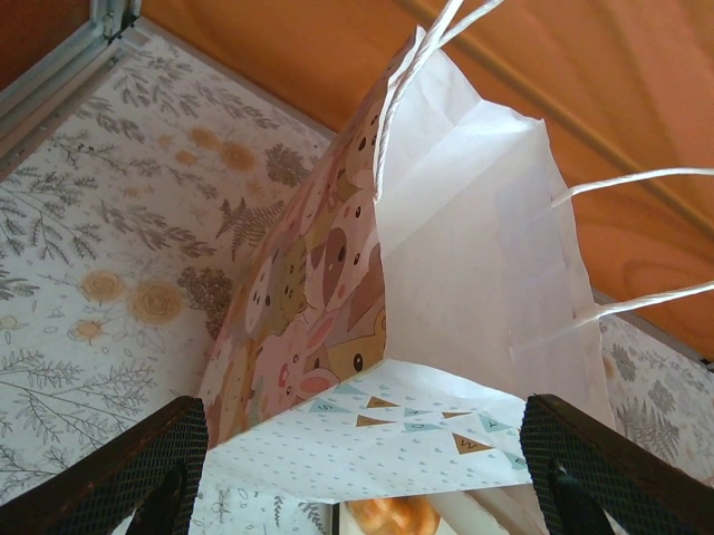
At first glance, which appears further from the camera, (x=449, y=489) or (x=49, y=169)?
(x=49, y=169)

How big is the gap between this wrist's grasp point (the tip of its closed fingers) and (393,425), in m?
0.08

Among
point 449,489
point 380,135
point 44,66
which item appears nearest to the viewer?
point 380,135

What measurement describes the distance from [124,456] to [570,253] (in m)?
0.22

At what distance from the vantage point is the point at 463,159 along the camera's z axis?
11.87 inches

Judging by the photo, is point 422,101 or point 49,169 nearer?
point 422,101

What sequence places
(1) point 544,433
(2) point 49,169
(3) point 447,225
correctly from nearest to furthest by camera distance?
(1) point 544,433 → (3) point 447,225 → (2) point 49,169

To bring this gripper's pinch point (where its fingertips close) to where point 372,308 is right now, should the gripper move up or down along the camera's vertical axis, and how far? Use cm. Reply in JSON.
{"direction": "up", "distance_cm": 2.0}

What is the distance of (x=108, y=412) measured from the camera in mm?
310

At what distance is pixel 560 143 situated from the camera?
0.58 metres

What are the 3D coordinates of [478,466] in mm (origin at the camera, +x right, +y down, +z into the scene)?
(54, 90, 194)

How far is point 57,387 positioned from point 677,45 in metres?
0.66

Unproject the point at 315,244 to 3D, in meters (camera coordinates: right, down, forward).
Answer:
(-0.019, -0.010, 0.194)

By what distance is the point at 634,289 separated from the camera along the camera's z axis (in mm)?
772

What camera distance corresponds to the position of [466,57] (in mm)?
513

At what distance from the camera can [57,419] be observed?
29.3 cm

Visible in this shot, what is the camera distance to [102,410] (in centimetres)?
30.8

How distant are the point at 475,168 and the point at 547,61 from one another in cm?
29.3

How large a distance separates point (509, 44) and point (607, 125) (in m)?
0.17

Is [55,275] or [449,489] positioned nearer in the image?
[449,489]

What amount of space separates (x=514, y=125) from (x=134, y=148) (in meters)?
0.35

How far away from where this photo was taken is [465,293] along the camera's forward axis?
0.28m

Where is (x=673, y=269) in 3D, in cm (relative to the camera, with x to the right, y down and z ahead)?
(52.8, 0.5, 72.1)

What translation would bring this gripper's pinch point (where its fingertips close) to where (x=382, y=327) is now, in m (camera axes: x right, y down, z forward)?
(0.005, -0.015, 0.033)

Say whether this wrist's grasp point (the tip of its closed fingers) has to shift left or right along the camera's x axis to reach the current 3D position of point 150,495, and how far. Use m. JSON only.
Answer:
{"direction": "left", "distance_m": 0.040}

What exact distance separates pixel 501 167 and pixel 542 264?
3.22 inches

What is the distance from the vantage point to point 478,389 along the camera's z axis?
0.14 m
